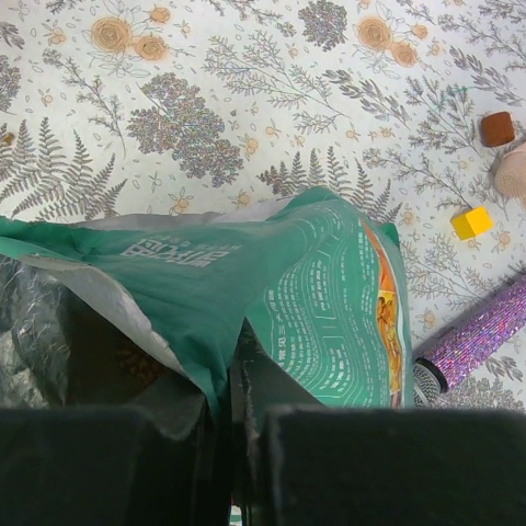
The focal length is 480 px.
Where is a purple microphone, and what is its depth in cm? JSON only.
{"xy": [469, 342], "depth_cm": 45.6}
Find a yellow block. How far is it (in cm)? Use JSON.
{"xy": [472, 224], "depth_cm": 49.0}
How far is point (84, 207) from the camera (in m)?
0.445
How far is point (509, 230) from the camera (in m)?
0.525
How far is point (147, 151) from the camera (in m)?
0.464
